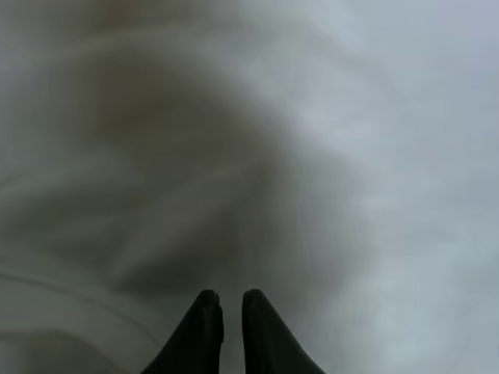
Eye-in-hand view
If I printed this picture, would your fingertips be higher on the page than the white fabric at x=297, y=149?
No.
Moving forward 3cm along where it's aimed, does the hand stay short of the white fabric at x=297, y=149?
Yes.
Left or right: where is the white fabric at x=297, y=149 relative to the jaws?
Right for the white fabric at x=297, y=149.
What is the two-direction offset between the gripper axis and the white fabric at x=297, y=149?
Go 2.4cm right and 3.3cm up.
